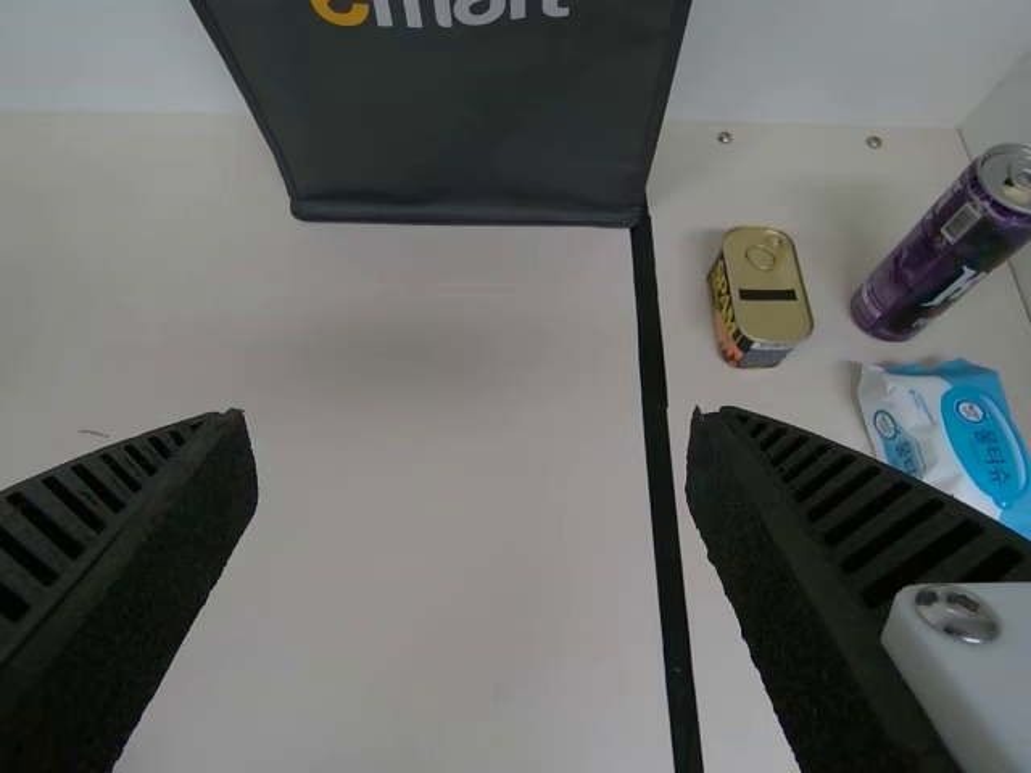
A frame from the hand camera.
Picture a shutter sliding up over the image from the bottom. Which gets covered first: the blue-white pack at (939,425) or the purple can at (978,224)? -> the blue-white pack
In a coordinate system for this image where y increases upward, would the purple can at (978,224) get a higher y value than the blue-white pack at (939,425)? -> yes
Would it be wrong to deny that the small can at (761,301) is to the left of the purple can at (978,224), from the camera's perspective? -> yes
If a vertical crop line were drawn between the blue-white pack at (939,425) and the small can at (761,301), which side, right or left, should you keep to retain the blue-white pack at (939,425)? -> right
